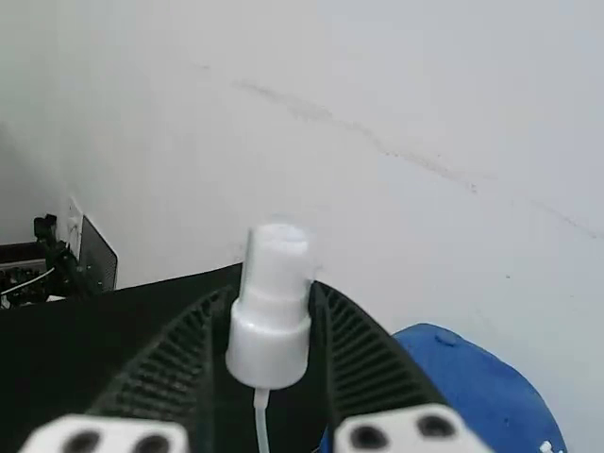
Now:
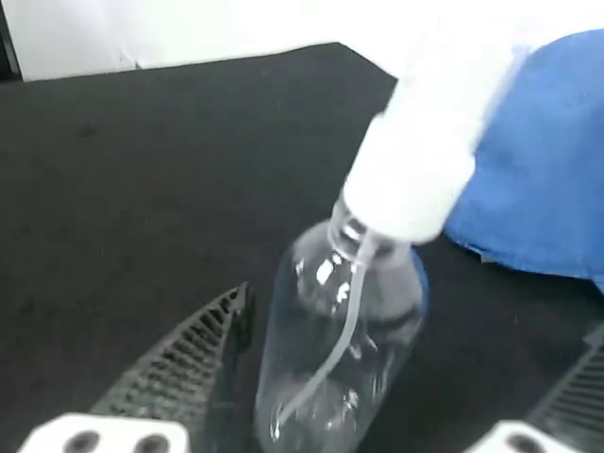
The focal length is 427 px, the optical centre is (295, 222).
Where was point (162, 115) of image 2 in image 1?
[98, 355]
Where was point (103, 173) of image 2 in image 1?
[40, 424]
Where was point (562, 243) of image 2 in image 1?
out of view
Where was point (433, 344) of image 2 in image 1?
out of view
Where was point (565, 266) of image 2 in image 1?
out of view
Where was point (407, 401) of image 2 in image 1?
out of view
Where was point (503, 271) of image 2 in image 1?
out of view
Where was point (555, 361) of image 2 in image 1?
out of view
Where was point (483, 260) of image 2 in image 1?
out of view
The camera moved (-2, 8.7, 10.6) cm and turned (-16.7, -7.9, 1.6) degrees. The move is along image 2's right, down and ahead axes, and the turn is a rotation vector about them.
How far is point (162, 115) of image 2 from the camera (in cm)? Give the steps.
Match in image 1: (98, 355)
Lens distortion: small
With the camera's turn undone = (98, 355) rotated by (16.7, 7.9, -1.6) degrees = (175, 227)
Disparity in y = 227 - 115 = 112 px
Pixels from centre = 227 - 222 = 5 px
Depth = (focal length · move down - pixels from centre · move ahead) / disparity = (427 · 8.7 - 5 · 10.6) / 112 = (3714.9 - 53) / 112 = 3661.9 / 112 = 32.7 cm
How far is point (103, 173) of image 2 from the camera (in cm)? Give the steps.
Match in image 1: (40, 424)
Lens distortion: small
With the camera's turn undone = (40, 424) rotated by (16.7, 7.9, -1.6) degrees = (135, 284)
Disparity in y = 284 - 173 = 111 px
Pixels from centre = 284 - 222 = 62 px
Depth = (focal length · move down - pixels from centre · move ahead) / disparity = (427 · 8.7 - 62 · 10.6) / 111 = (3714.9 - 657.2) / 111 = 3057.7 / 111 = 27.5 cm
